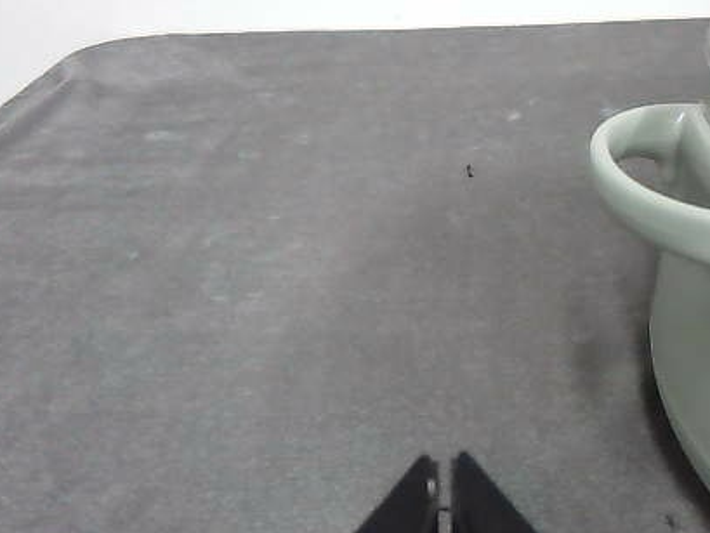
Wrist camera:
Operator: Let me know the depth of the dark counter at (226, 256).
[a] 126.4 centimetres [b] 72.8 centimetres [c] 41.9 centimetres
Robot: c
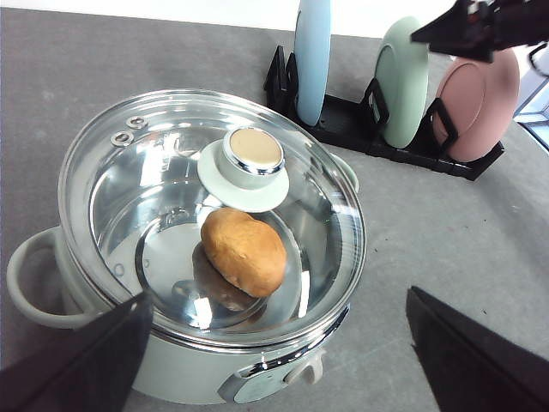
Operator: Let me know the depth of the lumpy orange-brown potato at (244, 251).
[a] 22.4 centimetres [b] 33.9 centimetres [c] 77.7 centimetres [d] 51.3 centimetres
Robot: b
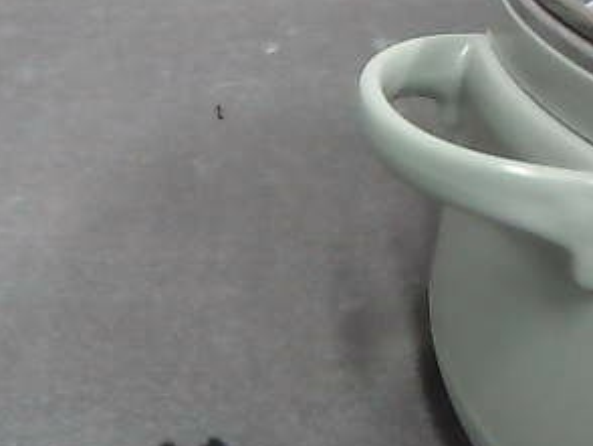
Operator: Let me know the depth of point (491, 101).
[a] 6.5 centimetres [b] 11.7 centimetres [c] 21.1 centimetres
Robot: c
